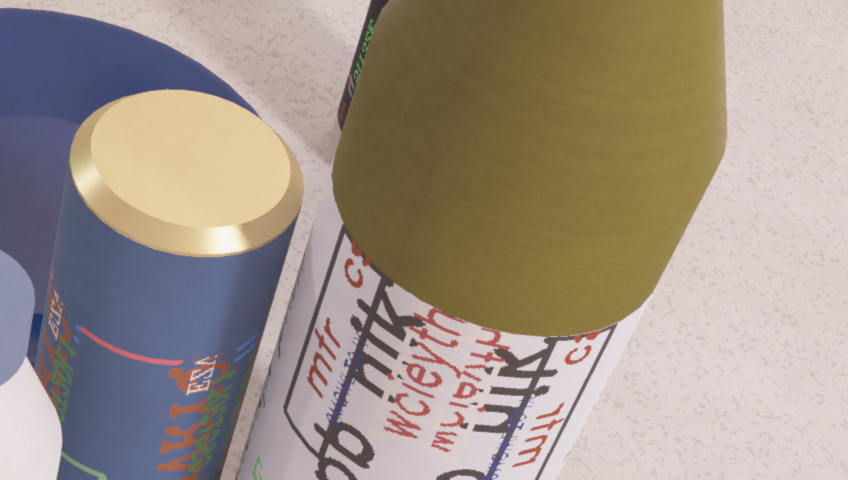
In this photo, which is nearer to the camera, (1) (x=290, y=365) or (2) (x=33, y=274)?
(1) (x=290, y=365)

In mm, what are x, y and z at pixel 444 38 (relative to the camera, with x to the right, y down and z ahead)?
(4, -38, 318)

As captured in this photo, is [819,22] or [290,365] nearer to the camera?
[290,365]

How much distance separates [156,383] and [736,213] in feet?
1.000

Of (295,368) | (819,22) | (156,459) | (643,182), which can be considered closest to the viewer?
(643,182)

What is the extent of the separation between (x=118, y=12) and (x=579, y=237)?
0.340 m

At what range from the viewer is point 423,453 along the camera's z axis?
1.211ft

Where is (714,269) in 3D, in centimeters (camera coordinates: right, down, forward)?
(10.5, 1.1, 60.8)

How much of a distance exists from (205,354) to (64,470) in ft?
0.195

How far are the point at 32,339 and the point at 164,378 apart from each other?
10.6cm

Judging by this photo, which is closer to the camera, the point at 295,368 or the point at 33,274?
the point at 295,368

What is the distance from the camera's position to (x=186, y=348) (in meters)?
0.384

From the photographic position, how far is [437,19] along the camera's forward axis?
32.1 cm

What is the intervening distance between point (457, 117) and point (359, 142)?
0.032 m

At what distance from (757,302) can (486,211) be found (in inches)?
11.84

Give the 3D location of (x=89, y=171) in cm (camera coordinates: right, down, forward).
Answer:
(-7.3, -1.5, 36.7)

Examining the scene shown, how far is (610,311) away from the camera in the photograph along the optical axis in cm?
34.6

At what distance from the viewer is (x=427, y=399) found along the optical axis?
358 millimetres

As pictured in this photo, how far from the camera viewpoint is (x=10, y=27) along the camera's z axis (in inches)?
22.43

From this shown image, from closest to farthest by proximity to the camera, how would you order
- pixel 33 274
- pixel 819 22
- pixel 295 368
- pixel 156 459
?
pixel 295 368 < pixel 156 459 < pixel 33 274 < pixel 819 22

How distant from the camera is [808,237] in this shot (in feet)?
2.083

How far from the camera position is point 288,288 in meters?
0.545

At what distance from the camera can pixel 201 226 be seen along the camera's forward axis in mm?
363
